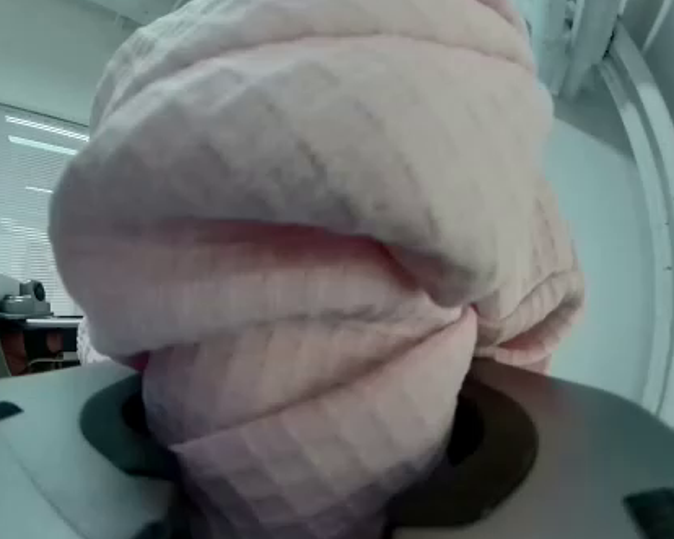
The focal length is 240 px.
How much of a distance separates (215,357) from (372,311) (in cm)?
4.5

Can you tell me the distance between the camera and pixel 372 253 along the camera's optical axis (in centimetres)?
6.8

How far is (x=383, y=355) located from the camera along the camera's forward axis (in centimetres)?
7.4

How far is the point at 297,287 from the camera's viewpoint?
62mm

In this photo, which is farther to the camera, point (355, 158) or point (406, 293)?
point (406, 293)

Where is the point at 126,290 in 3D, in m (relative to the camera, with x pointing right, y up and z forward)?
(-0.057, -0.008, 0.054)

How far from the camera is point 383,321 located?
0.242 feet

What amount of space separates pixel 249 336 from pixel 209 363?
0.01 metres

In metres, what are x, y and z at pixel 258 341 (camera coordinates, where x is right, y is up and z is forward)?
(-0.021, -0.020, 0.065)

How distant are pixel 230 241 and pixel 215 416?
0.166 feet

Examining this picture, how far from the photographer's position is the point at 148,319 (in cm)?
5.7

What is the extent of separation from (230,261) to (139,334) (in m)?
0.04

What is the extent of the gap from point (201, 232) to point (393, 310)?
0.06 metres

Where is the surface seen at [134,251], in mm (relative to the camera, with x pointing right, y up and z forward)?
(-53, 3, 52)

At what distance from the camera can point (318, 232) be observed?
6.3 centimetres

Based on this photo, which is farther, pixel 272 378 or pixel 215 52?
pixel 272 378

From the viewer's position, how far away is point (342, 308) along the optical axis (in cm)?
6.6

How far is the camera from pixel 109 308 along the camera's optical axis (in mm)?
55

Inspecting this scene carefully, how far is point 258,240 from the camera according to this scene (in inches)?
2.34

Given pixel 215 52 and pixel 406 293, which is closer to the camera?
pixel 215 52
